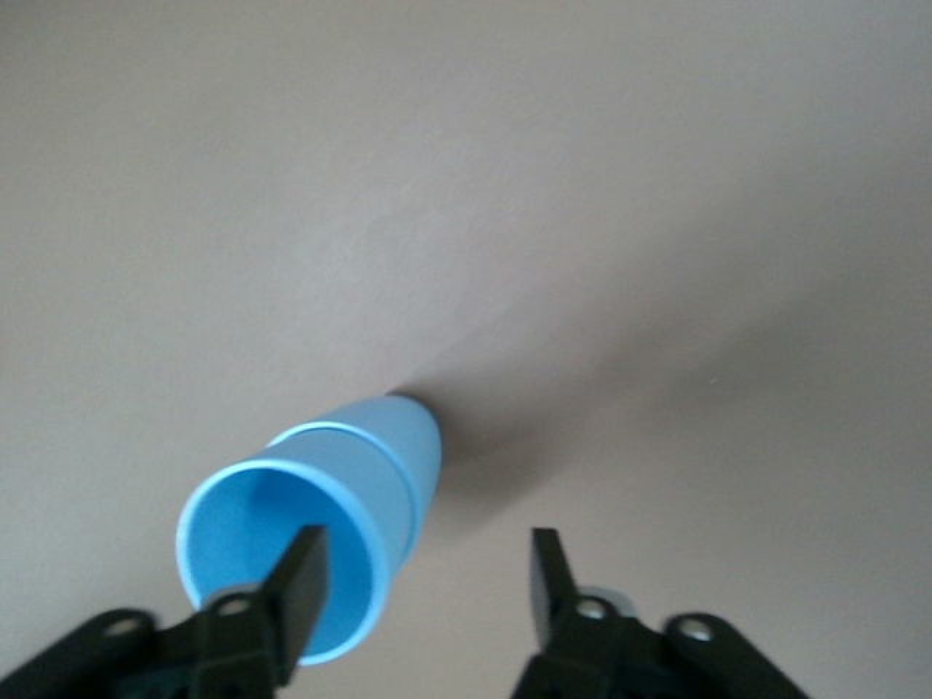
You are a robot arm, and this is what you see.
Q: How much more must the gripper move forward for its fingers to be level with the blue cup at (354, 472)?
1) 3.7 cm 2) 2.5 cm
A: 1
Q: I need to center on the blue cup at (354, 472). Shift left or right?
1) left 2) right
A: 1
